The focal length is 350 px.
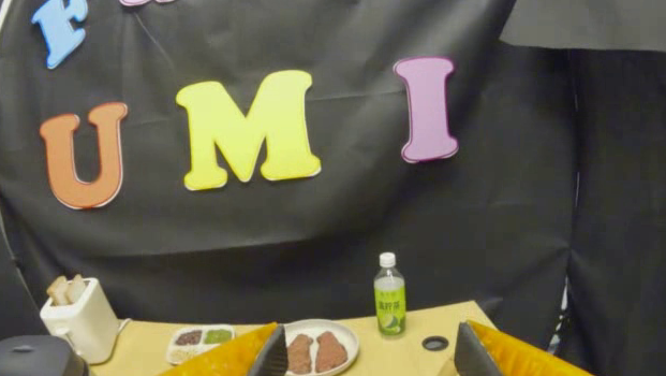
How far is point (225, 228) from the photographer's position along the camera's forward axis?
2.809 ft

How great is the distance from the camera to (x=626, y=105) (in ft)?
1.998

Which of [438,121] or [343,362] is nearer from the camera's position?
[343,362]

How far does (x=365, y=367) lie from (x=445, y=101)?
75.2 cm

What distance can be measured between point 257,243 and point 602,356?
1.075m

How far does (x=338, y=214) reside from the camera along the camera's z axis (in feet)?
2.867

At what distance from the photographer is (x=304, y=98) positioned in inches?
33.78

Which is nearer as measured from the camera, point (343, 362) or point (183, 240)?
point (343, 362)

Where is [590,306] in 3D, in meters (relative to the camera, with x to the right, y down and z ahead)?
(0.755, 0.401, 0.754)

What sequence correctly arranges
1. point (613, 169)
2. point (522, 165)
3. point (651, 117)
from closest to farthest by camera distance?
point (651, 117) < point (613, 169) < point (522, 165)

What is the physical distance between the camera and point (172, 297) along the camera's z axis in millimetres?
852

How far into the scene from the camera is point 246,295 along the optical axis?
2.884 ft

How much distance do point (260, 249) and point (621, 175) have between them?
97.6cm

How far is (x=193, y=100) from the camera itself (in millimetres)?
821

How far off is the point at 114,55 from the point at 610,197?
1.411 meters

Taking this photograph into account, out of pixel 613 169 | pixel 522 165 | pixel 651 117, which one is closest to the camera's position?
pixel 651 117

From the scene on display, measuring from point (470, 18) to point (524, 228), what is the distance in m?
0.716

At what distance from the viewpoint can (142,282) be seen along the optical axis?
83.3 centimetres

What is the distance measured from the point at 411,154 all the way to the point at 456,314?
46.6 centimetres

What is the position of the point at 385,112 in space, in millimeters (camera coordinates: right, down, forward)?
(132, -221, 860)

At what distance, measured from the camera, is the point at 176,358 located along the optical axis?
601mm

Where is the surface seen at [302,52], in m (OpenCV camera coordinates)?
(-0.086, -0.404, 0.844)

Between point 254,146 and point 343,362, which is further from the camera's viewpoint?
point 254,146
